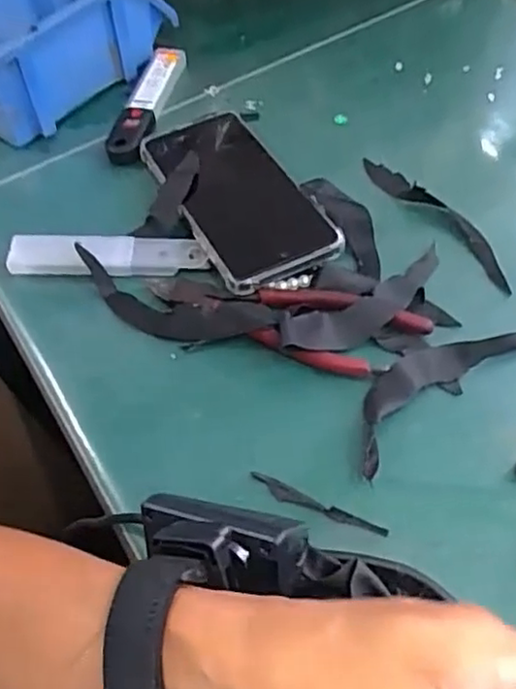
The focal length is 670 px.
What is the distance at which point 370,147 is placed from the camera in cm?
55.1

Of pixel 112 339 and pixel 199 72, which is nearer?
pixel 112 339

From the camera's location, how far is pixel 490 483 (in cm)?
34.5

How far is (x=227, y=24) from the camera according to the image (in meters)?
0.613

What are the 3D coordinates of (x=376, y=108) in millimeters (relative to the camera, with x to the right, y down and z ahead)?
(92, -183, 531)

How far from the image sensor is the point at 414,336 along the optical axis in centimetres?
39.4

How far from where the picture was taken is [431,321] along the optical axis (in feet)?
1.304

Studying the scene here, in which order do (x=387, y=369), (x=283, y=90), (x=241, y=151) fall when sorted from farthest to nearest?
(x=241, y=151), (x=283, y=90), (x=387, y=369)

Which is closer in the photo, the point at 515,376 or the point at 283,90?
the point at 515,376

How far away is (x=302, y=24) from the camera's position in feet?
1.925

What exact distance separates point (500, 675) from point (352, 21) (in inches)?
21.09

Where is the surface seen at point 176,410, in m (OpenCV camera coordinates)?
(-0.049, 0.039, 0.394)

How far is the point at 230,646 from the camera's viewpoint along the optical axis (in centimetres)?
20.8

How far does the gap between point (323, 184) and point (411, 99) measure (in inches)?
5.15

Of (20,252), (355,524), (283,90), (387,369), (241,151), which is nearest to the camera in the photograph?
(355,524)

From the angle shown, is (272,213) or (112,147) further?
(272,213)

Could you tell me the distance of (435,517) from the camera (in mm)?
336

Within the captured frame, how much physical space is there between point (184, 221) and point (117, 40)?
18.3 centimetres

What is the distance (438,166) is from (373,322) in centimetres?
25.7

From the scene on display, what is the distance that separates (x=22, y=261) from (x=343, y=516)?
25.8cm

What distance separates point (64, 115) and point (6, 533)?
0.349m

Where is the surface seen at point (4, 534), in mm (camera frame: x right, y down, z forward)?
(-112, 84, 286)

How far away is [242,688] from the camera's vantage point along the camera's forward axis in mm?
201
